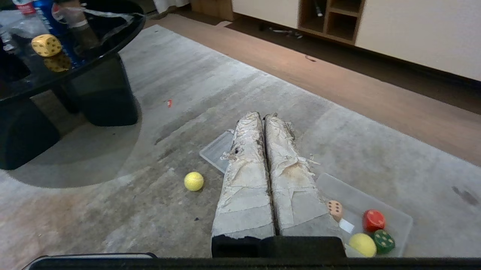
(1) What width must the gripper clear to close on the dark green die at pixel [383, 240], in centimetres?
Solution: 4.9 cm
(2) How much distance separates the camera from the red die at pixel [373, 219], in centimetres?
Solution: 67.0 cm
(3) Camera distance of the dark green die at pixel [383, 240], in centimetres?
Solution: 62.7 cm
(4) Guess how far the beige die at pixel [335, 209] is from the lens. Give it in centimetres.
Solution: 70.2 cm
